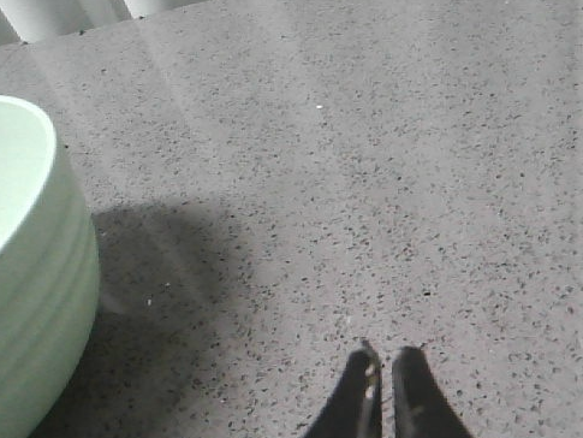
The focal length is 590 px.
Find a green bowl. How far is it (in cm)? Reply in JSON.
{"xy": [42, 249], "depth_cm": 18.8}
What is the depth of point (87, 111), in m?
0.459
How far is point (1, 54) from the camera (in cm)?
60.0
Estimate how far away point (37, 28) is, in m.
0.604
